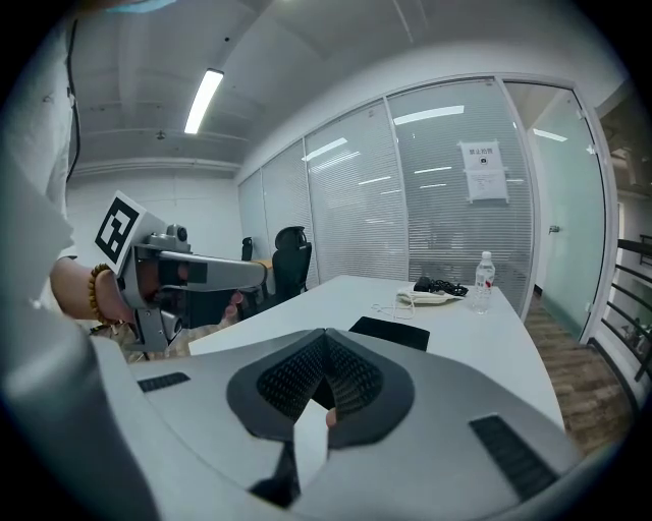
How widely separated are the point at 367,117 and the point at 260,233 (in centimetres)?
240.8

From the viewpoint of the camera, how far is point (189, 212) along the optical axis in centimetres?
238.1

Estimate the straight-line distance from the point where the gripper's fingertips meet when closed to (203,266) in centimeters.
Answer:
11.2

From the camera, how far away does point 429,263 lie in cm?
116.5

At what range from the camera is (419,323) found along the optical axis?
45.9cm

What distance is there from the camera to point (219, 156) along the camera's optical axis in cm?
266.2

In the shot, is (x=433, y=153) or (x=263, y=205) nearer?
(x=433, y=153)

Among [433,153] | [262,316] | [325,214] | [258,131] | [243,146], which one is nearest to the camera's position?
[262,316]

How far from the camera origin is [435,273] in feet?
3.756

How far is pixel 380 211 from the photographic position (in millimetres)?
1342

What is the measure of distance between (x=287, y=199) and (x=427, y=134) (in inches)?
71.01

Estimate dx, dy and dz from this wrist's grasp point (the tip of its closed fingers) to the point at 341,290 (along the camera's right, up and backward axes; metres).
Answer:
(0.089, -0.134, -0.741)

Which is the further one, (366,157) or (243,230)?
(243,230)

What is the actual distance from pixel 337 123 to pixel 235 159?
9.352 feet

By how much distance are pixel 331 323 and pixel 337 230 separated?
1257 mm

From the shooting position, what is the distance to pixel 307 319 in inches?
22.72

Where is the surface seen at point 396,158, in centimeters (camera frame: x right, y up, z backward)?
(60.7, 86.6, -114.0)

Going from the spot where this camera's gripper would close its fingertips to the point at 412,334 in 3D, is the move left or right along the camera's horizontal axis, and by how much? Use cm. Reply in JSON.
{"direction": "right", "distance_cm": 26.1}

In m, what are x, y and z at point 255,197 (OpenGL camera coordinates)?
(-1.342, 1.109, -2.615)

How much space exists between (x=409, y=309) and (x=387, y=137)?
1437 mm

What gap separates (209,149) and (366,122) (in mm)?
3390

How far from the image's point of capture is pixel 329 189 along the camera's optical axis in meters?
1.631

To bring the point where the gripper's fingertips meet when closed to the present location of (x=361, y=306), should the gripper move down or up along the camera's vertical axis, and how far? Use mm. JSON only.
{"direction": "down", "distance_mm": 162}

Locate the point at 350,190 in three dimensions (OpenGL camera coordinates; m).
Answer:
(0.241, 0.675, -1.478)

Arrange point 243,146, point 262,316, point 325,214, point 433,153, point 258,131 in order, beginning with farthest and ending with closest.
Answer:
point 243,146 → point 258,131 → point 325,214 → point 433,153 → point 262,316

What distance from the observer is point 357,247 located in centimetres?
156.5

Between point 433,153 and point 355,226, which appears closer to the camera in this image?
point 433,153
